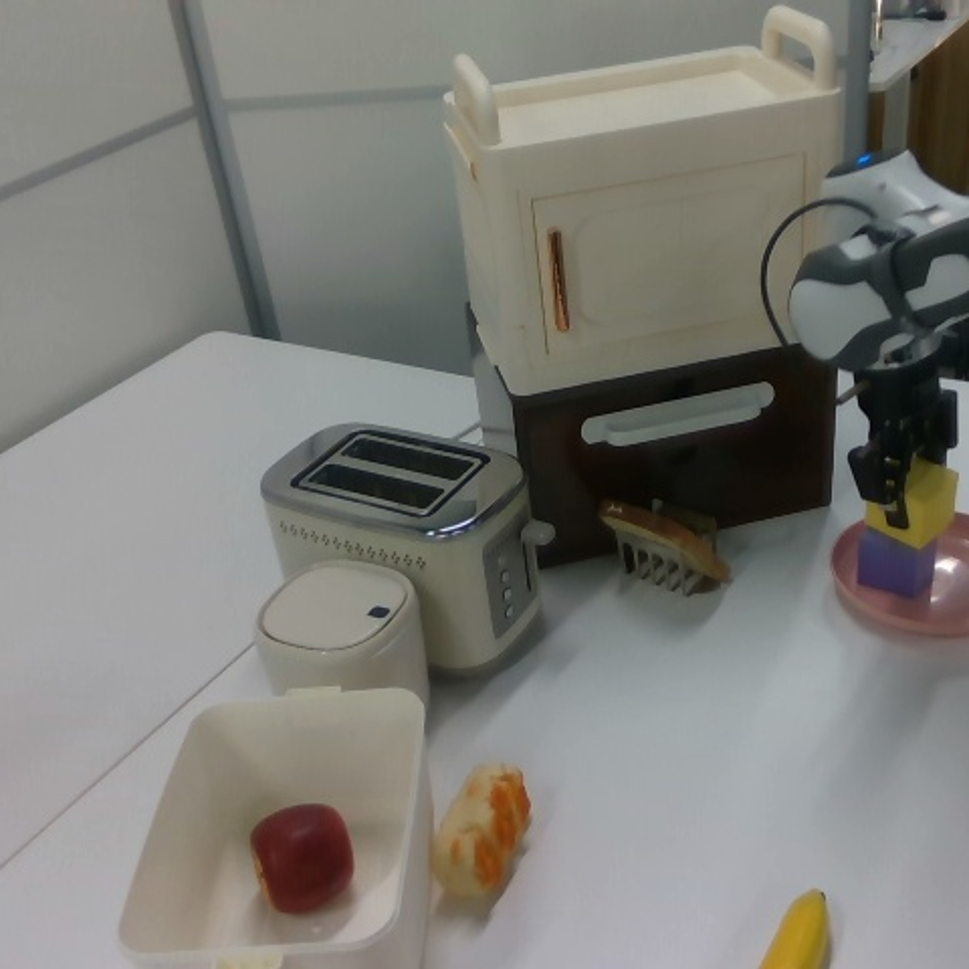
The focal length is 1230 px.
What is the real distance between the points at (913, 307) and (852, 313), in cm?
6.4
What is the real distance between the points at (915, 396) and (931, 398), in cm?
1.9
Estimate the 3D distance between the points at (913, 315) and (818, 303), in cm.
9.5
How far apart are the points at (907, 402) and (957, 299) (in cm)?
28.7
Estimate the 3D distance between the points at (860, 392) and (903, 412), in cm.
4.4
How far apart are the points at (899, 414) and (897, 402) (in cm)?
1.3
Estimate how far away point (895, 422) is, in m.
1.135
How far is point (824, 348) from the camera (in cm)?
97.2
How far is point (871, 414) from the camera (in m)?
1.138
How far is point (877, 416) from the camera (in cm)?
113.3
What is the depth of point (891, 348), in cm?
97.4
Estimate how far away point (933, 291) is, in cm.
84.8
